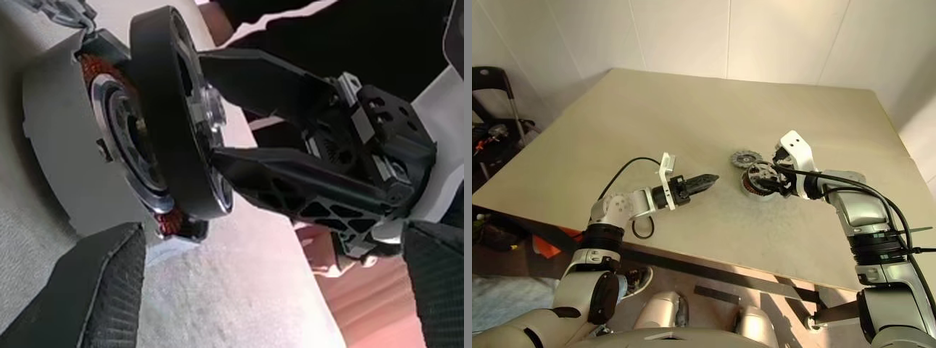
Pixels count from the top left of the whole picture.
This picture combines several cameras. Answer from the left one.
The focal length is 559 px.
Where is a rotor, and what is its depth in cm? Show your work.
Position in the image: (170, 116)
Endpoints: (150, 11), (215, 217)
Size in pixels = √((215 - 150)² + (217 - 11)²) = 216 px
Real size ≈ 8.5 cm
Distance = focal length · real size / size in pixels = 559 · 8.5 / 216 = 22.0 cm
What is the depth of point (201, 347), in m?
0.290
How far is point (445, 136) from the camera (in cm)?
24.5
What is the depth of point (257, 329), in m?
0.397
